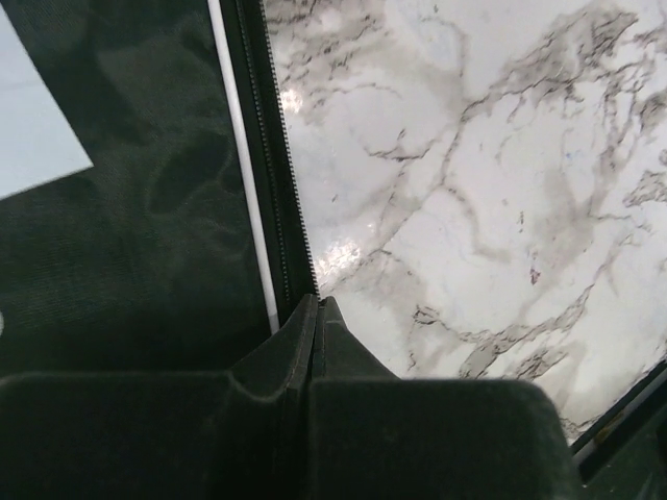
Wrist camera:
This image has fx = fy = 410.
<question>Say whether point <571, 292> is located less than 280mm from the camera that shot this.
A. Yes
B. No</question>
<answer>A</answer>
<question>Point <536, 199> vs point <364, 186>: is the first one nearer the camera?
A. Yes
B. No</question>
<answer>B</answer>
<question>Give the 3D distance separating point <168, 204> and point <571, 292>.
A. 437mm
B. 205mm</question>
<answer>B</answer>
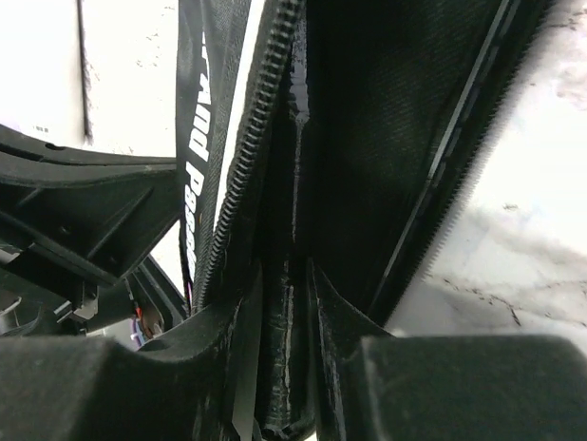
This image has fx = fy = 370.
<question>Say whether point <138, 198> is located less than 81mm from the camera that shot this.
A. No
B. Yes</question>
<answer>A</answer>
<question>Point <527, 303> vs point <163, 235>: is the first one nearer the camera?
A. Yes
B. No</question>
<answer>A</answer>
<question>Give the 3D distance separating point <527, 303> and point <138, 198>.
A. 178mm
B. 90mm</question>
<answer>A</answer>
